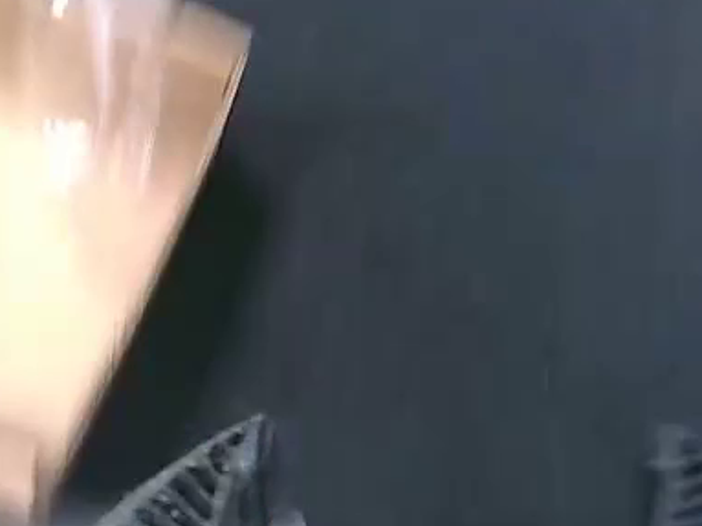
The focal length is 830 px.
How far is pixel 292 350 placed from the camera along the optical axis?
271 millimetres

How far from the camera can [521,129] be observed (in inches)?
13.30

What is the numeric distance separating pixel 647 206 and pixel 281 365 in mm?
170

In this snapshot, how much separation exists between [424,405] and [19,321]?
13.1 centimetres

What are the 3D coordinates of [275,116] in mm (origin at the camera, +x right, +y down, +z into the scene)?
(-27, -53, 306)

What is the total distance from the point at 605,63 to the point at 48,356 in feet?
0.862

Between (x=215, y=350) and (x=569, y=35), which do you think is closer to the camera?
(x=215, y=350)

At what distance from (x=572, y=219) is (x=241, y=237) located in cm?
13.2

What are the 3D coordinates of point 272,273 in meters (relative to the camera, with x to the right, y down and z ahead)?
(-0.026, 0.004, 0.279)

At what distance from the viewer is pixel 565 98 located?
0.354 metres

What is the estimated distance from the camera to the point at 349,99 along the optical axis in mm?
318

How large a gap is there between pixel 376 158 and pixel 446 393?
0.091 meters

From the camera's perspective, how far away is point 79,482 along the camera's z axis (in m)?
0.238

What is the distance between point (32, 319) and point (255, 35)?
13.6 centimetres

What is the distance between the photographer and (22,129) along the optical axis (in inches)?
11.06

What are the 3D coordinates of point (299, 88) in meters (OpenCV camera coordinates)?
(-0.019, -0.065, 0.313)

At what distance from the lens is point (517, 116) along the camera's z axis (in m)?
0.340

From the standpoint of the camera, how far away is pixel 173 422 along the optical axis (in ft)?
0.827

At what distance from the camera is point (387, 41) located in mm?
336

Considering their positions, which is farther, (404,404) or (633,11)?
(633,11)

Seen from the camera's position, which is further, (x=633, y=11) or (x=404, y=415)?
(x=633, y=11)
